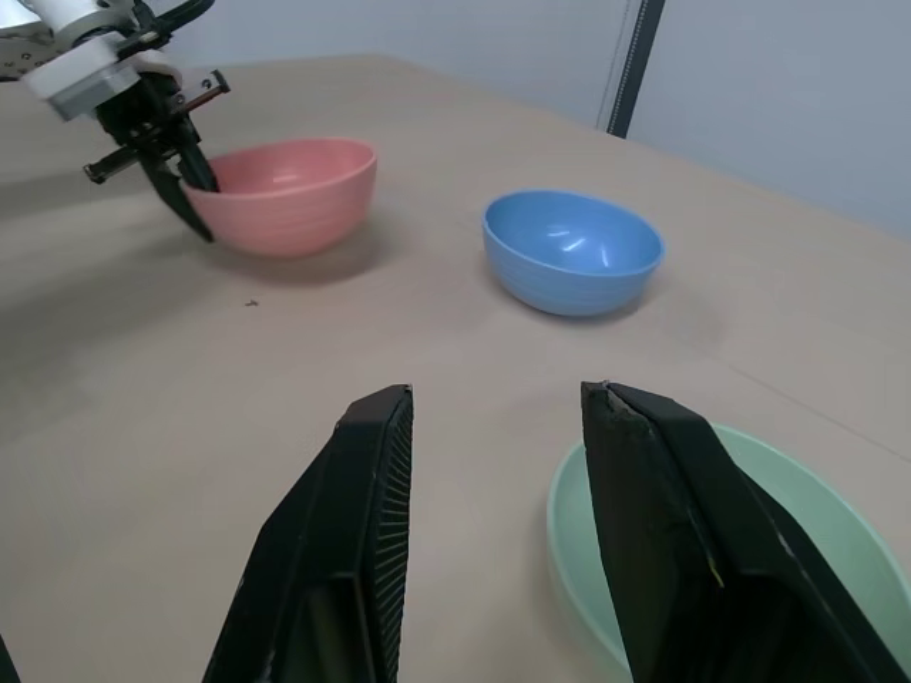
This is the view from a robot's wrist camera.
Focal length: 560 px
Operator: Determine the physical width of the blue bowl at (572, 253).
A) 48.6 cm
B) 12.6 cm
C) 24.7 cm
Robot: B) 12.6 cm
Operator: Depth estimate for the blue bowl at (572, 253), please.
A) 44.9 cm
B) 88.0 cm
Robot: A) 44.9 cm
